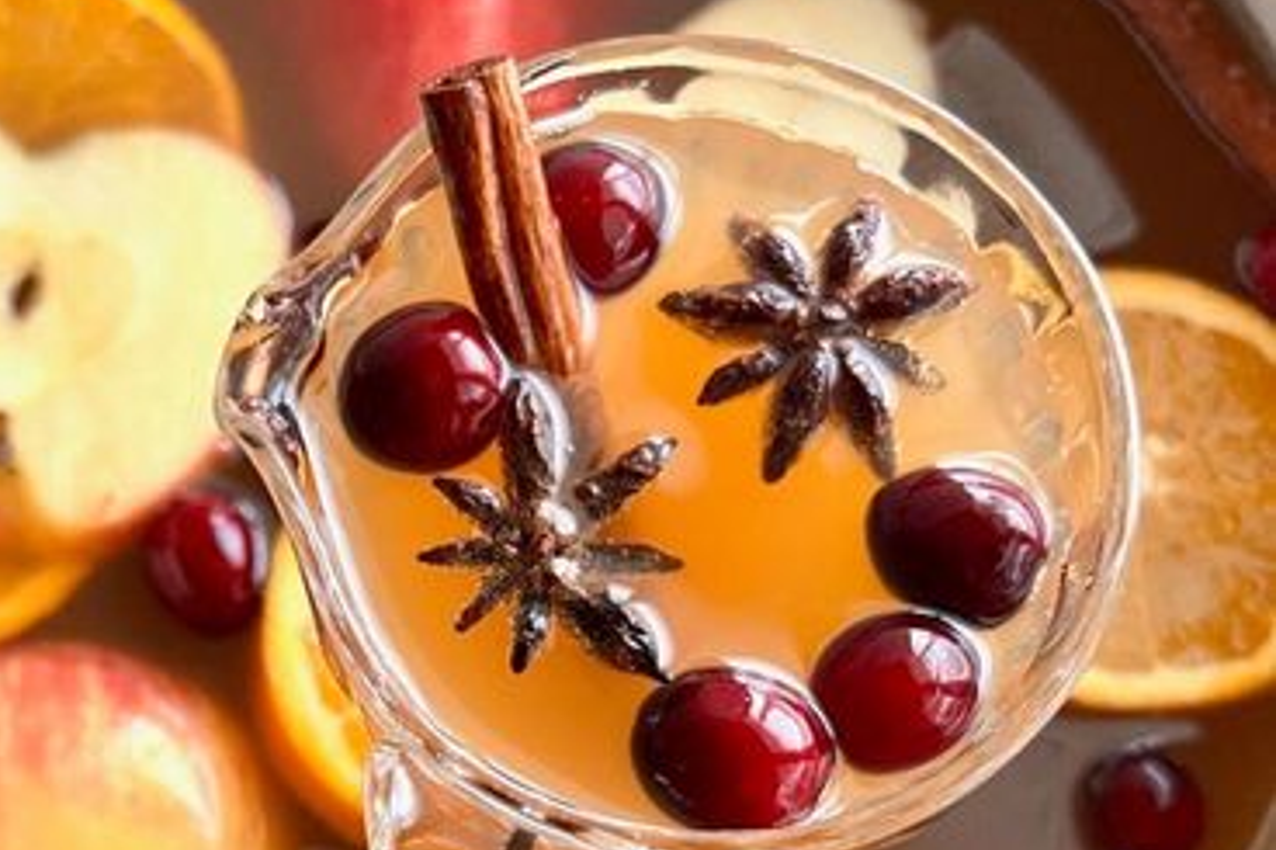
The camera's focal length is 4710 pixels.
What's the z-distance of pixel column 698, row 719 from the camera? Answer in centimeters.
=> 52.9 cm.
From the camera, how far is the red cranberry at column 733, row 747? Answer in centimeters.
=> 52.8 cm.
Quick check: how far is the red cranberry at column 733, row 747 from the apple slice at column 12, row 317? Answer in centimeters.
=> 12.3 cm.
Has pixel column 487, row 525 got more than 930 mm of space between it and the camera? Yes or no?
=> No.
